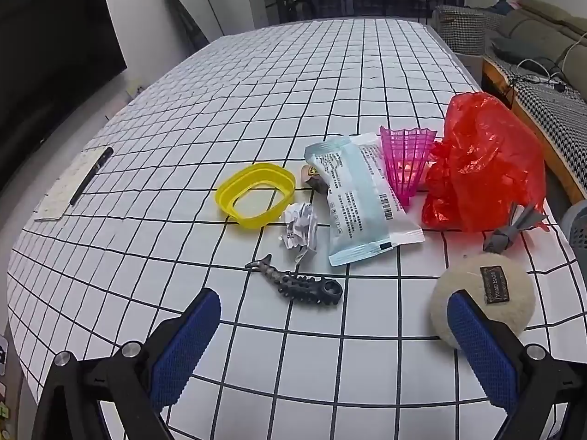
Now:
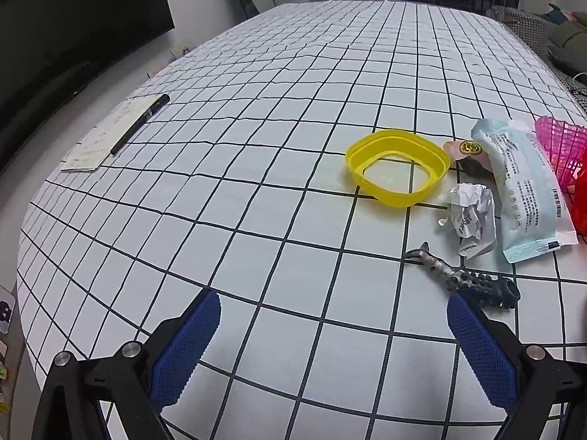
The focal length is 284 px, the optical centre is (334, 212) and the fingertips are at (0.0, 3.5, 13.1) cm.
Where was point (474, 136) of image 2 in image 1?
[307, 161]
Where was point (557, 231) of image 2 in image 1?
[392, 232]
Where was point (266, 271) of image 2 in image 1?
[163, 285]
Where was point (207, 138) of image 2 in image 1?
[136, 186]
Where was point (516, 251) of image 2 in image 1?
[343, 255]
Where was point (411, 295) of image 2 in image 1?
[252, 296]
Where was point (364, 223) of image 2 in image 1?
[228, 244]
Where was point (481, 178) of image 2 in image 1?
[323, 194]
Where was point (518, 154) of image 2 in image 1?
[342, 170]
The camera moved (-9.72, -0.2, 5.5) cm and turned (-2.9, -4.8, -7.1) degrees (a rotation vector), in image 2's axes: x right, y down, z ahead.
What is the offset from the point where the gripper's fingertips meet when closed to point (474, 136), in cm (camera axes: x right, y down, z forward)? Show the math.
Same point in image 1: (307, 161)
Lens distortion: too large to triangulate
Estimated depth: about 18.1 cm
Right of the camera: about 10.0 cm
Down from the camera: about -5.4 cm
Offset = (right, down, depth) - fingertips = (10.0, -5.4, 18.1) - (0.0, 3.5, 13.1) = (10.0, -8.9, 5.0) cm
Is that point where the fingertips would close? no
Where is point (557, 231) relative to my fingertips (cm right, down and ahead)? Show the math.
Same point in image 1: (392, 232)
Lens distortion: too large to triangulate
Estimated depth: about 15.4 cm
Right of the camera: about 15.7 cm
Down from the camera: about 1.4 cm
Offset = (right, down, depth) - fingertips = (15.7, 1.4, 15.4) - (0.0, 3.5, 13.1) = (15.7, -2.1, 2.3) cm
Is that point where the fingertips would close? no
